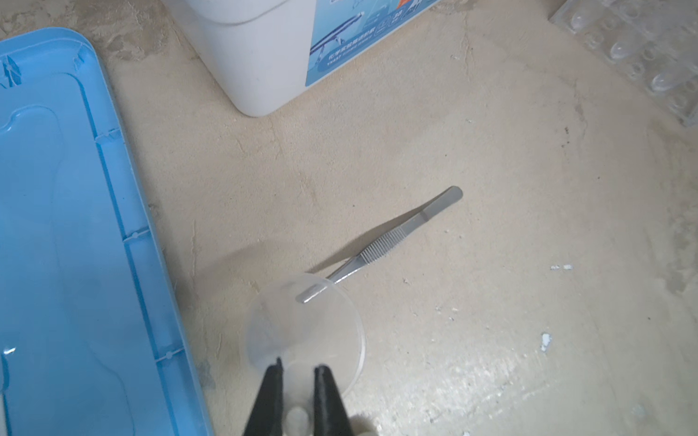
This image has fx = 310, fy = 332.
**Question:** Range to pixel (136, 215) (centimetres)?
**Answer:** Its depth is about 19.8 centimetres.

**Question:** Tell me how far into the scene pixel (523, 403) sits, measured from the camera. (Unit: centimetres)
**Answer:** About 22.3 centimetres from the camera.

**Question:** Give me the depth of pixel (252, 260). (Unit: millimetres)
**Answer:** 209 millimetres from the camera.

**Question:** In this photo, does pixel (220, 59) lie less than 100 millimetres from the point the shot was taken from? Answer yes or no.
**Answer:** No.

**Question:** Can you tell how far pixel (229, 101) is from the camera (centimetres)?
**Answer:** Approximately 22.9 centimetres.

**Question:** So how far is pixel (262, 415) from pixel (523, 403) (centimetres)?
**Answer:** 21.0 centimetres

